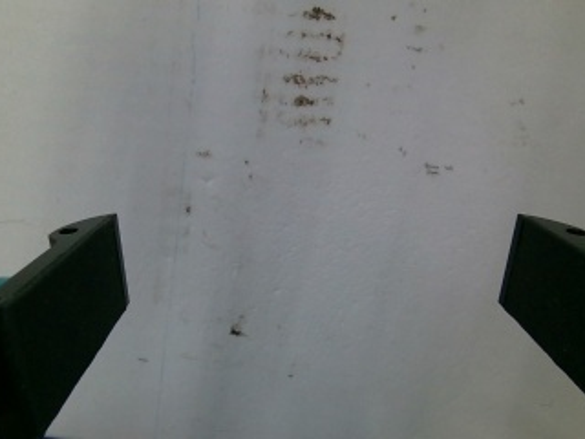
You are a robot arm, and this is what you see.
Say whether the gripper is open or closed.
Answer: Open
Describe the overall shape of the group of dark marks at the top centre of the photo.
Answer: Stacked, roughly parallel horizontal streaks
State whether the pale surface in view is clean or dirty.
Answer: The pale surface is dirty, with dark brown specks and smudges on it.
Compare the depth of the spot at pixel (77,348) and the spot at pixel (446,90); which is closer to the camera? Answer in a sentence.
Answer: Out of the spot at pixel (77,348) and the spot at pixel (446,90), closest to the camera is the spot at pixel (77,348).
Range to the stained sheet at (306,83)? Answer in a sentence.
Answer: Measured from the camera, the stained sheet at (306,83) is 0.213 m away.
